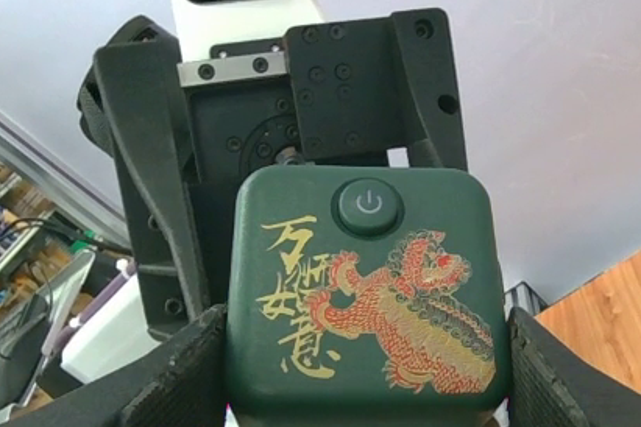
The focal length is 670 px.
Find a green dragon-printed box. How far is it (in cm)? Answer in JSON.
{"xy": [368, 338], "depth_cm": 13.1}
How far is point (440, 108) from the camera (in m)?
0.232
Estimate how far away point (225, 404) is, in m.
0.139
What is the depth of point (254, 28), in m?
0.257
